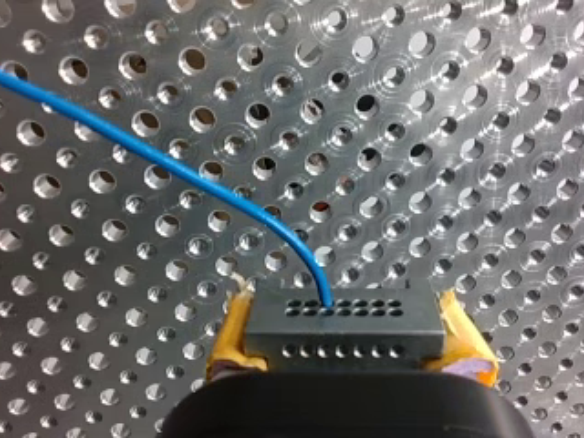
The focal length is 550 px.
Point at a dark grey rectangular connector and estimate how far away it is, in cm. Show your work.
Position in the image: (376, 333)
Opposite edges: (247, 326), (440, 326)
Size in the image = 440 − 247 = 193 px
True size ≈ 4.0 cm
Distance from the camera = focal length × true size ÷ size in the image = 550 × 4.0 ÷ 193 = 11.4 cm
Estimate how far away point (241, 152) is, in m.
0.205
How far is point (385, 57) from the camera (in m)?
0.195
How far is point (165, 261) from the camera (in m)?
0.221
